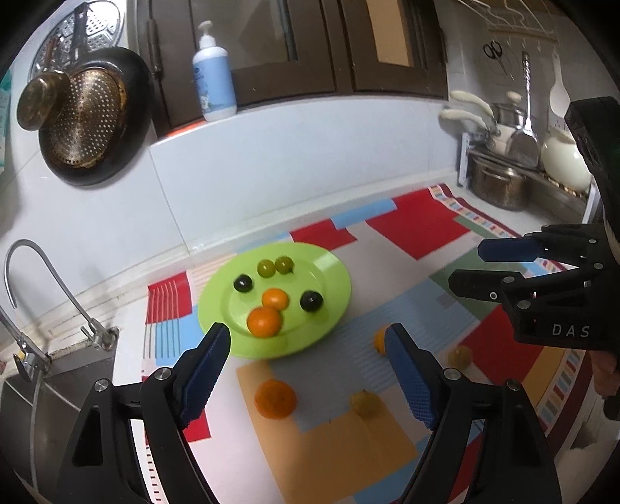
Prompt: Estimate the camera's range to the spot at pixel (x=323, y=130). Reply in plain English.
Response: The spot at pixel (x=323, y=130) has a depth from the camera of 37.8 cm.

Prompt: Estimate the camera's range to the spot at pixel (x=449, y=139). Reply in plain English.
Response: The spot at pixel (x=449, y=139) has a depth from the camera of 49.4 cm.

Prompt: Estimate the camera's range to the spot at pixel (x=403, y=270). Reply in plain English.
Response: The spot at pixel (x=403, y=270) has a depth from the camera of 34.3 cm.

